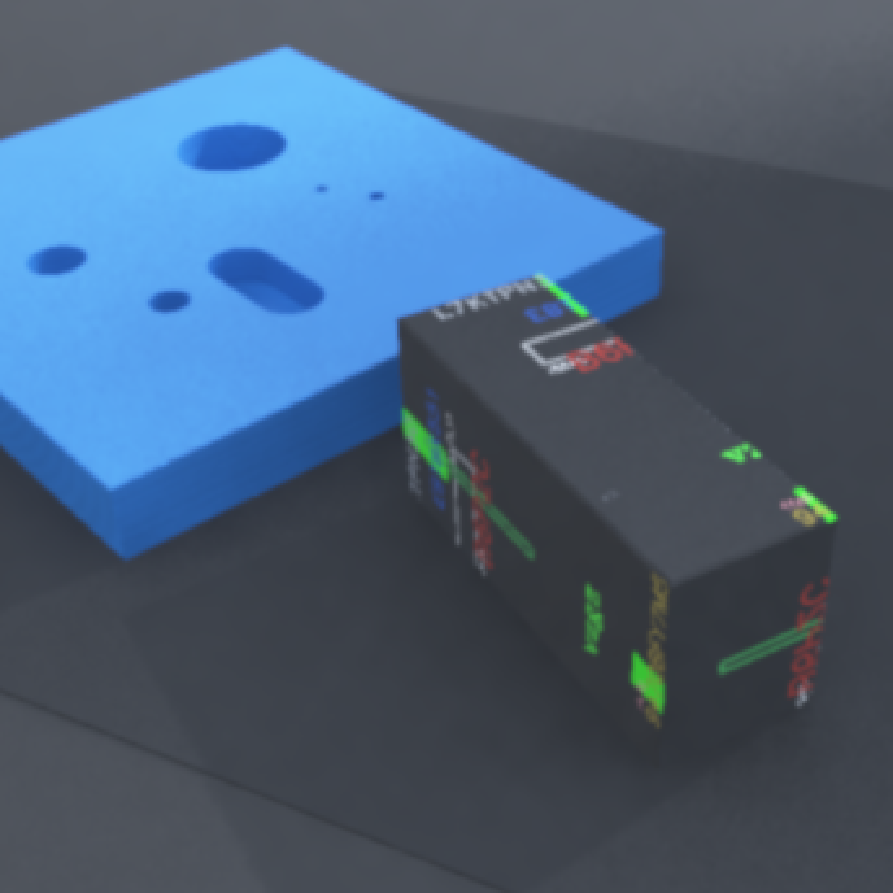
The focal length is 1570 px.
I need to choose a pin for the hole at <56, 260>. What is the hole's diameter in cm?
1.9
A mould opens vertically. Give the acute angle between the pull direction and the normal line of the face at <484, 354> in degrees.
0
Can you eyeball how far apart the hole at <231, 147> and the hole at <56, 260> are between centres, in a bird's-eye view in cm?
8.9
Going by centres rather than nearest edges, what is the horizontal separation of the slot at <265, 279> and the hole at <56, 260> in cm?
6.7
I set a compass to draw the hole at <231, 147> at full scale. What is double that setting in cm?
3.8
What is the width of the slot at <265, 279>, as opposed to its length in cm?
2.0
